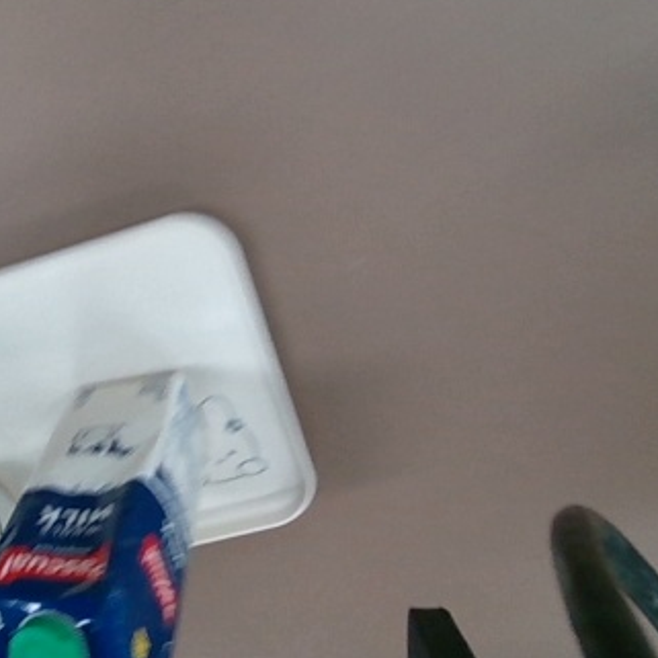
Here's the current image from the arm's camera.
Q: I need to know whether the tray at (121, 310) is less than 220 mm from the hand's fingertips.
A) Yes
B) No
A: B
Q: How far must the end effector move forward until its tips are level with the milk at (78, 599)?
A) 171 mm
B) 315 mm
A: A
Q: gripper axis vs the milk at (78, 599): inside 40 mm?
A) No
B) Yes
A: A
